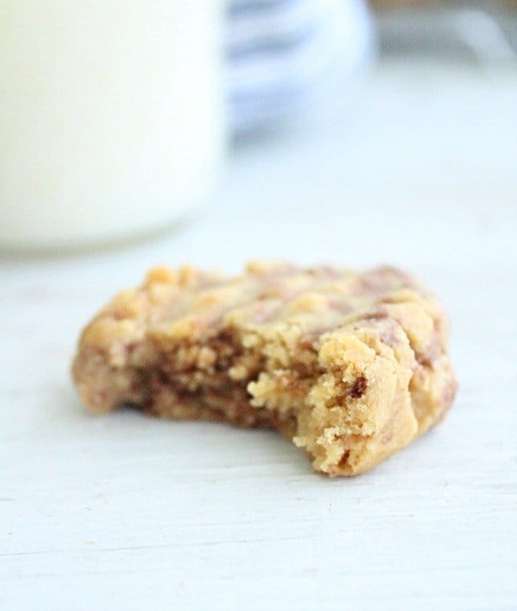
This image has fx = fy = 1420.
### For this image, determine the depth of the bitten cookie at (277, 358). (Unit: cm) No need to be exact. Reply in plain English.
About 22 cm from the camera.

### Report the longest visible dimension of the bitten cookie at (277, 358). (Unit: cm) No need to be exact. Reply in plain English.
6 cm or so.

